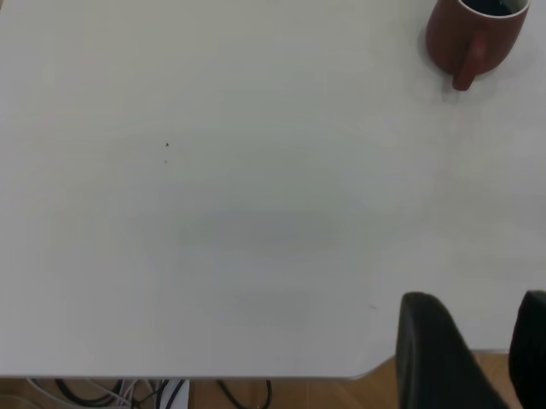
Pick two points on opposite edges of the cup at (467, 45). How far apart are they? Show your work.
Actual span ≈ 9.0 cm
Opposite edges: (426, 45), (513, 45)
Span in pixels = 513 - 426 = 87 px
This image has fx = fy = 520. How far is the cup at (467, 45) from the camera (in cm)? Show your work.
Depth = focal length × actual span / span in pixels = 520 × 9.0 / 87 = 53.8 cm
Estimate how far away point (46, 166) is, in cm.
51.9
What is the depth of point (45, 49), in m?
0.582
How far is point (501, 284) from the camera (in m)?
0.477
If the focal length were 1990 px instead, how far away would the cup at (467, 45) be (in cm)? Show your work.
Depth = focal length × actual span / span in pixels = 1990 × 9.0 / 87 = 205.9 cm
